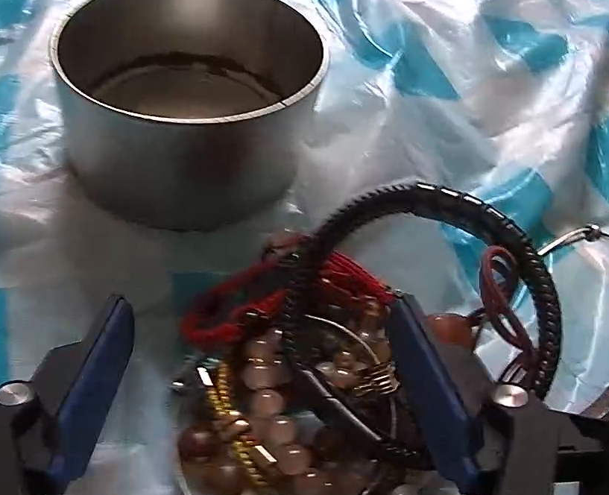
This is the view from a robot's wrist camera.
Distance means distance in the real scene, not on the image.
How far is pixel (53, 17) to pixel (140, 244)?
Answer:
About 6.0in, straight-line.
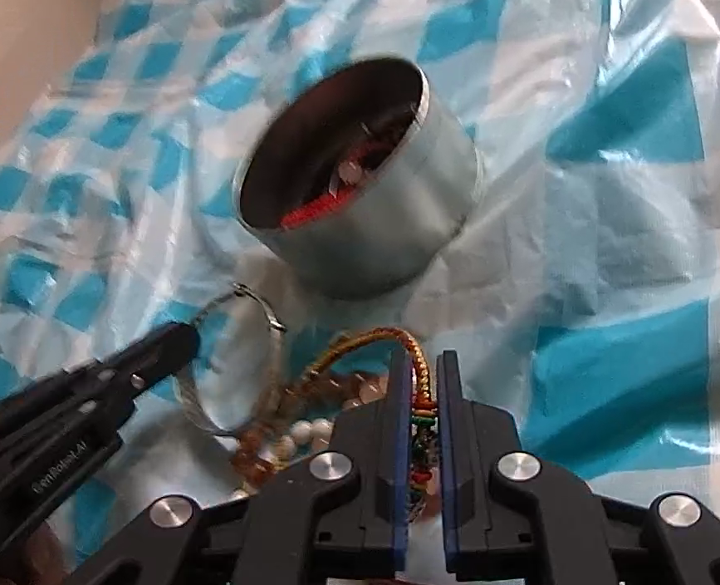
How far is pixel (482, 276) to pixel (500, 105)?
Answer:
About 4.0in, straight-line.
